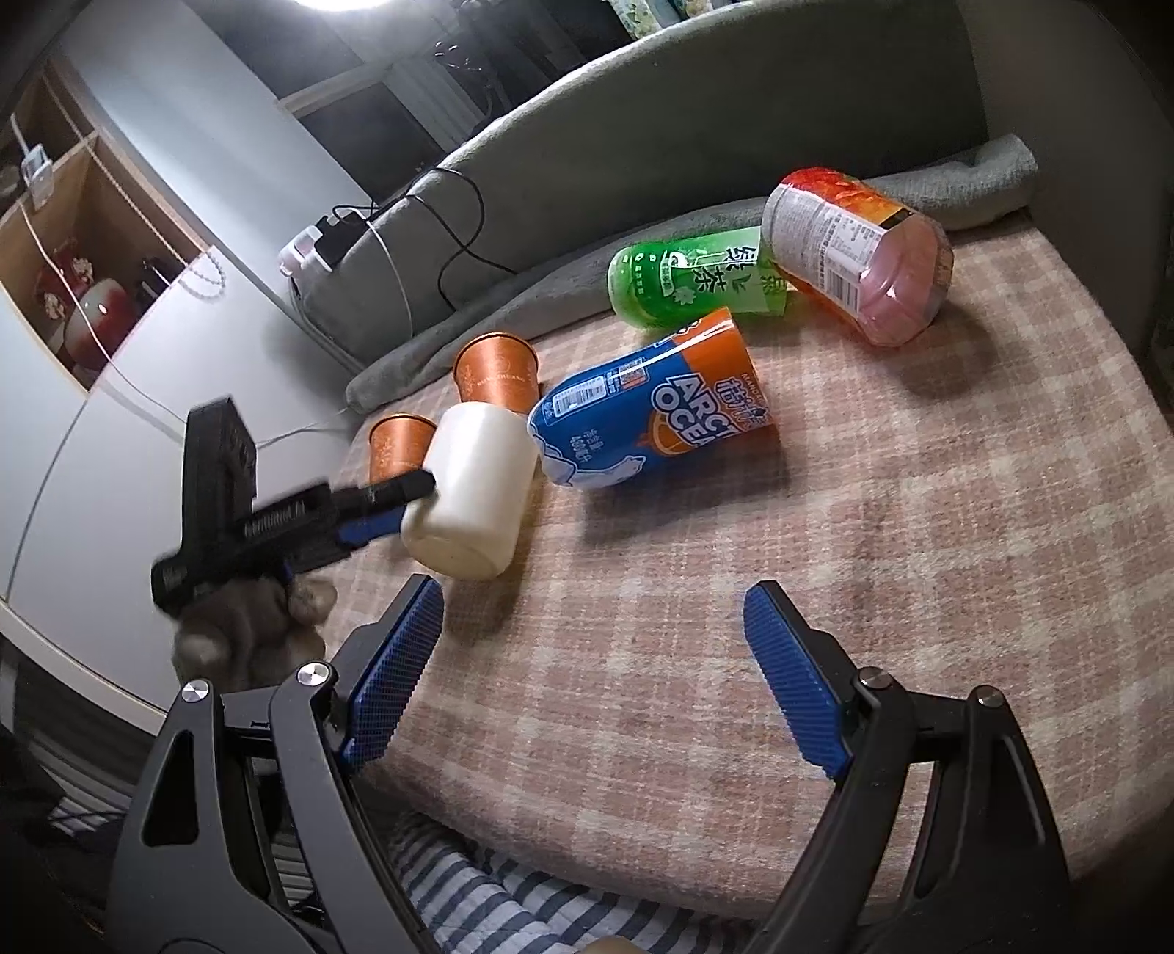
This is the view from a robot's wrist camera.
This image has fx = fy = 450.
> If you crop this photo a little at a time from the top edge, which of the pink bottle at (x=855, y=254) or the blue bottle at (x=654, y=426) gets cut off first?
the pink bottle
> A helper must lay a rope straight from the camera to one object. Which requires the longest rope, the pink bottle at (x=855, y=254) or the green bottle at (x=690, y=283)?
the green bottle
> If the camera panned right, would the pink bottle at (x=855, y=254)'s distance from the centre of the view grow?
no
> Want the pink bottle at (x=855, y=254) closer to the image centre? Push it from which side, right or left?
right
